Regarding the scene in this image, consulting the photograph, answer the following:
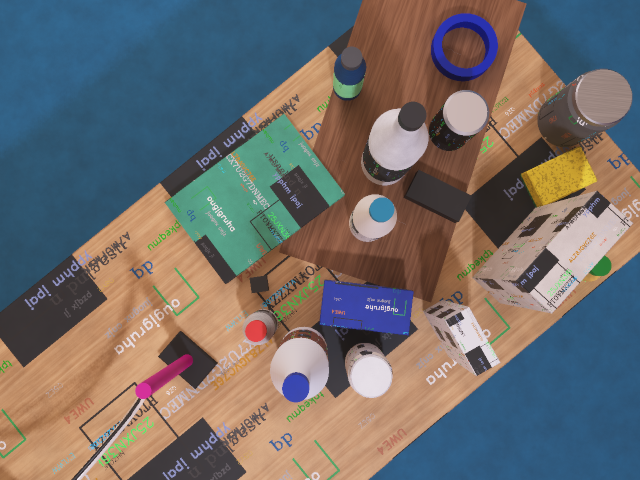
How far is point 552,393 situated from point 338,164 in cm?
102.2

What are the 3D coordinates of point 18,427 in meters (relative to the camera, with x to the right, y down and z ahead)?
(-0.480, 0.298, 0.951)

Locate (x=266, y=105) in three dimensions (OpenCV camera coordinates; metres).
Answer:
(-0.087, -0.219, 0.975)

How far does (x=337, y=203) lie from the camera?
3.173ft

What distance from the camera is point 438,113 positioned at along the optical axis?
35.21 inches

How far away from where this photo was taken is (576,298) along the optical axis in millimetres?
960

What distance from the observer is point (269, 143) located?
95.4 centimetres

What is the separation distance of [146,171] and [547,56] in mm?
1147

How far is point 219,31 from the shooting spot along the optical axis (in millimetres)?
1653

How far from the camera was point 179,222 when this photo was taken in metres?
0.948

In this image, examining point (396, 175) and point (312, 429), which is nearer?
point (396, 175)

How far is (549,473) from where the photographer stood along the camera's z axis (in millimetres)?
1597

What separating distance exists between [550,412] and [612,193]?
33.31 inches

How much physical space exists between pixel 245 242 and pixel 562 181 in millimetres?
505

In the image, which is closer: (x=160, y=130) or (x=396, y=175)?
(x=396, y=175)

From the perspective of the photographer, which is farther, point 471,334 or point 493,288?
point 493,288

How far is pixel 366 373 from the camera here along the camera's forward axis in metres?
0.829
